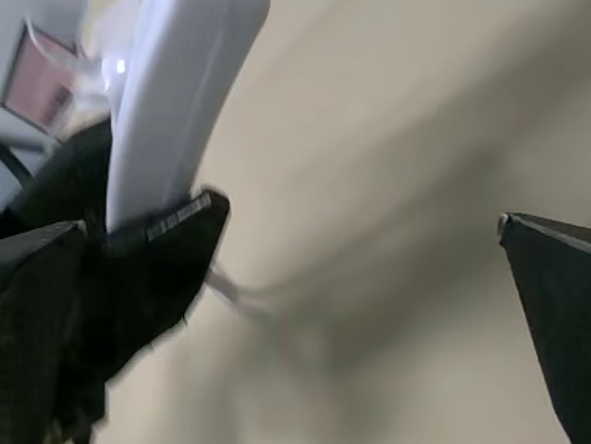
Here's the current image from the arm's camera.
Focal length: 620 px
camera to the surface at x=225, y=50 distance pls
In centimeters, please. In this image, the depth of the surface at x=225, y=50 is roughly 9 centimetres.
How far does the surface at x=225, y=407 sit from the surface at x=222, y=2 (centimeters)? Between the surface at x=222, y=2 and the surface at x=225, y=407, the distance is 18 centimetres.
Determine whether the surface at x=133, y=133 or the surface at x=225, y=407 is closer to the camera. Of the surface at x=133, y=133 and the surface at x=225, y=407, the camera is closer to the surface at x=133, y=133.
